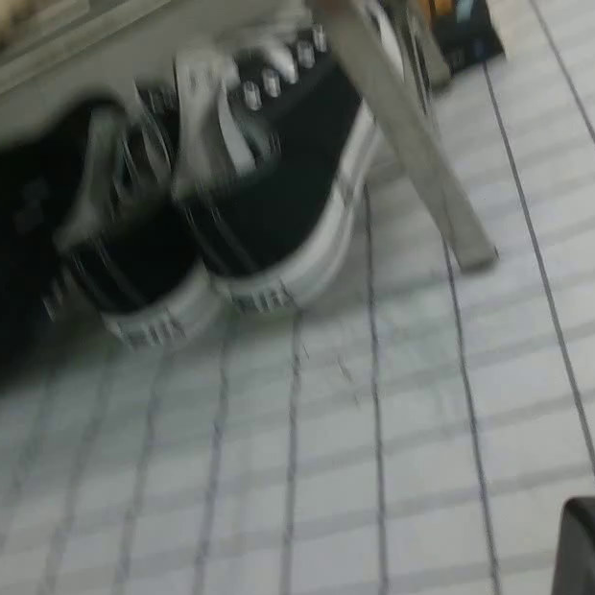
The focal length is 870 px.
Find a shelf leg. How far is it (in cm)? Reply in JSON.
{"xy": [409, 145], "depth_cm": 40.8}
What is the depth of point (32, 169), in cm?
55.8
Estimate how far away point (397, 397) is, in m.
0.42
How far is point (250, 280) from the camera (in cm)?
45.3
